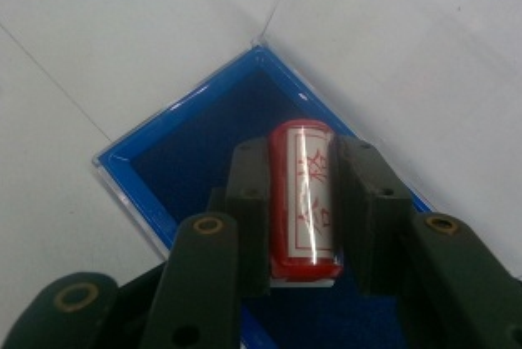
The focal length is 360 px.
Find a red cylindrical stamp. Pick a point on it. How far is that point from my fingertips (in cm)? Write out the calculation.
Where the fingertips would meet: at (298, 169), depth ~ 11.2 cm
Red cylindrical stamp: at (306, 261), depth ~ 8.1 cm
Forward = object depth - fingertip depth = 8.1 - 11.2 = -3.1 cm
Right of the fingertips ~ -0.1 cm
Down from the fingertips ~ 1.9 cm
Distance = sqrt(forward**2 + right**2 + down**2) = sqrt((-3.1)**2 + (-0.1)**2 + 1.9**2) = 3.6 cm
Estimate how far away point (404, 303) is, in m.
0.074
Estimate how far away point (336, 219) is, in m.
0.087
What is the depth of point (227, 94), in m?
0.149
